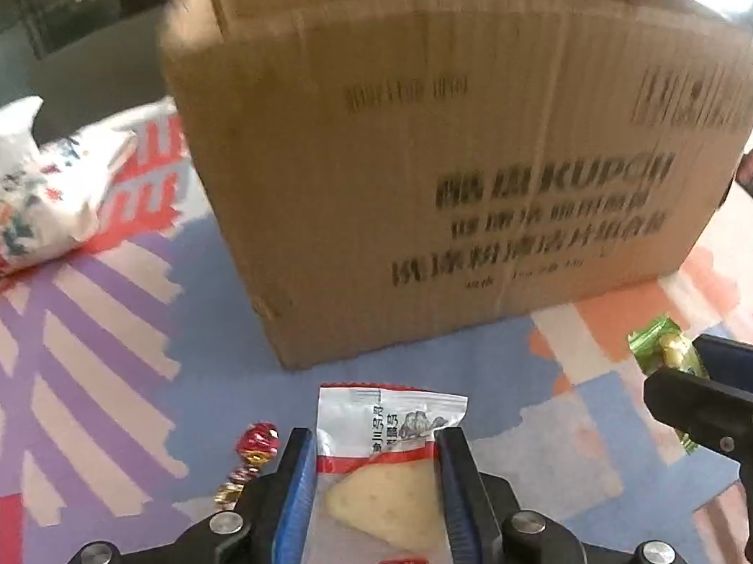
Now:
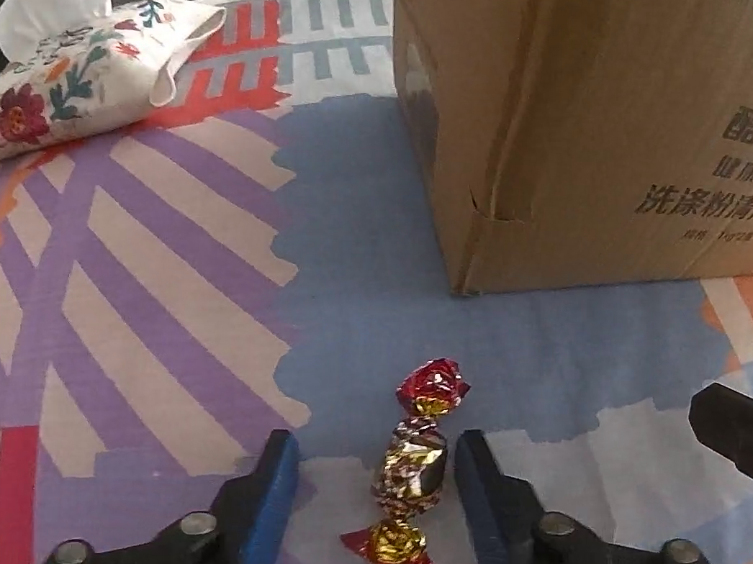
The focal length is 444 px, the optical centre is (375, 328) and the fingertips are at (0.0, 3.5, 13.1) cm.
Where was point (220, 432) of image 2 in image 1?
[134, 487]
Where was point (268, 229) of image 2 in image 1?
[161, 336]
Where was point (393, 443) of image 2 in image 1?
[228, 487]
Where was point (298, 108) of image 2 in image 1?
[187, 225]
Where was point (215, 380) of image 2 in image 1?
[129, 451]
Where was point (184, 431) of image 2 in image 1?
[112, 488]
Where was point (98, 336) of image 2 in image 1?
[55, 425]
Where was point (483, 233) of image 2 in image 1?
[272, 327]
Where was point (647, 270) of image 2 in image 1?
[455, 320]
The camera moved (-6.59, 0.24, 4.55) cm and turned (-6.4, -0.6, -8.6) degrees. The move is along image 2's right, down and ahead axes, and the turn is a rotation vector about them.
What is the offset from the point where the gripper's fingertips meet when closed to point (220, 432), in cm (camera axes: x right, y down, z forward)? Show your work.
Same point in image 1: (134, 487)
Lens distortion: too large to triangulate
Estimated depth: about 12.9 cm
Right of the camera: about -4.8 cm
Down from the camera: about 3.2 cm
From the fingertips = (right, down, depth) - fingertips = (-4.8, 3.2, 12.9) - (0.0, 3.5, 13.1) = (-4.8, -0.3, -0.2) cm
Would the fingertips close on that exact spot? maybe
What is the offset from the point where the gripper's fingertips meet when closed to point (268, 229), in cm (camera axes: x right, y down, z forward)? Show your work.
Same point in image 1: (161, 336)
Lens distortion: too large to triangulate
Estimated depth: about 16.9 cm
Right of the camera: about -4.3 cm
Down from the camera: about -3.9 cm
From the fingertips = (right, down, depth) - fingertips = (-4.3, -3.9, 16.9) - (0.0, 3.5, 13.1) = (-4.3, -7.4, 3.8) cm
Would the fingertips close on that exact spot? no
